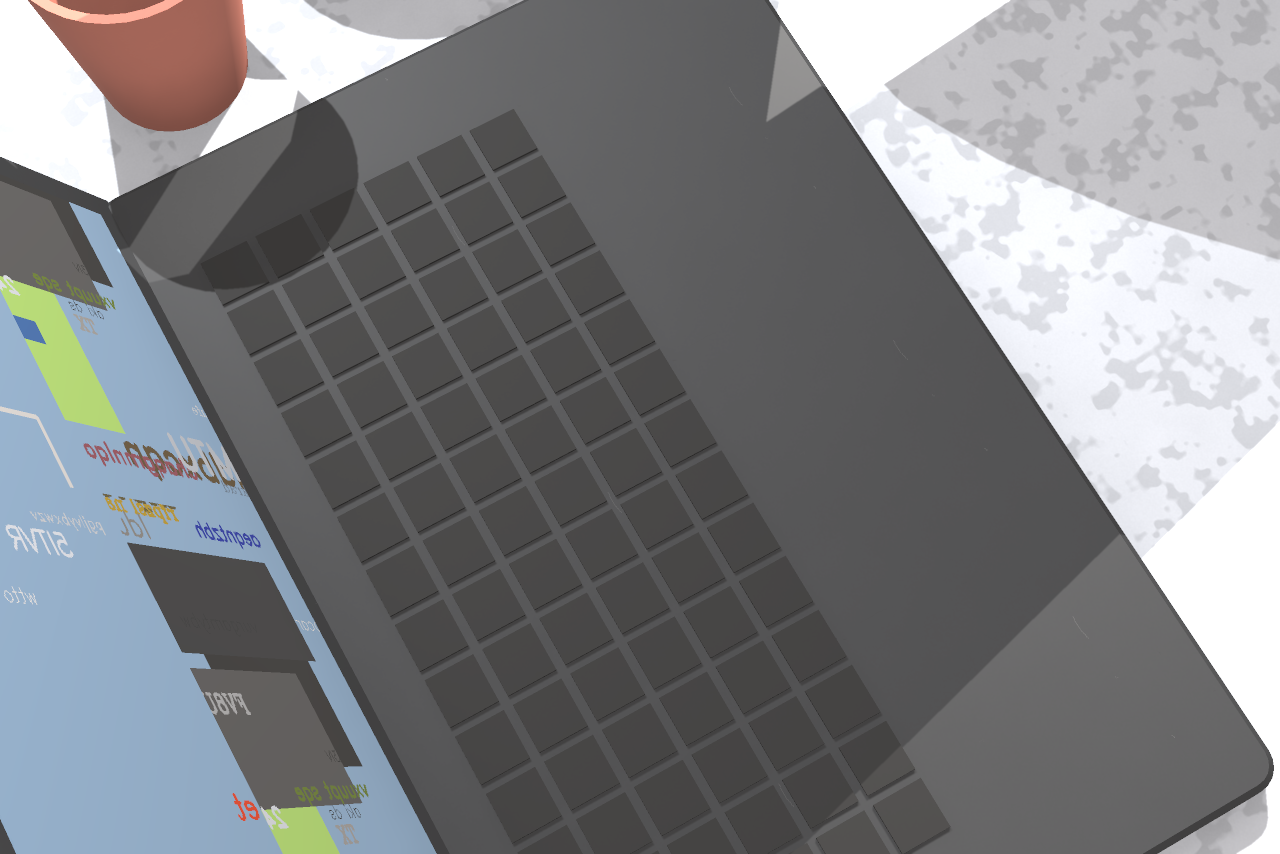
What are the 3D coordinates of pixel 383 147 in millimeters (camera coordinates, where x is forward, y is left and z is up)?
(677, 82, 89)

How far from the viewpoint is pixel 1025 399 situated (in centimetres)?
64.9

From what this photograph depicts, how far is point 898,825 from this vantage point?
0.604 m

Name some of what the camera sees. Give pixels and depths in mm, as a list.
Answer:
- laptop (559,491): 637 mm

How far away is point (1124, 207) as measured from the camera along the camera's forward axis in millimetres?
684

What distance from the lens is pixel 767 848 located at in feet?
1.974

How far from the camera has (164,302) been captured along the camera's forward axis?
0.659 meters

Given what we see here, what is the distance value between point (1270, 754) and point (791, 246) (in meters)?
0.209

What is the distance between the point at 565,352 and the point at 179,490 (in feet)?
0.424

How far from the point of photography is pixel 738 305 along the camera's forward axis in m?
0.659

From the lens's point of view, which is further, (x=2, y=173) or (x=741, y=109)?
(x=741, y=109)

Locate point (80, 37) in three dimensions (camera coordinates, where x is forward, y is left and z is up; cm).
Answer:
(62.2, 16.4, 11.4)

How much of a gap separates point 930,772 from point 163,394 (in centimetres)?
24.8

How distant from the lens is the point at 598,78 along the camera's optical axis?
686mm

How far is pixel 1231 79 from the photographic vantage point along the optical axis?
0.700 meters

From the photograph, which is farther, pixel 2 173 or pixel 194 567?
pixel 2 173

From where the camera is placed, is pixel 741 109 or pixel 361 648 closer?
pixel 361 648

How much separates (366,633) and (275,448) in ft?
0.213
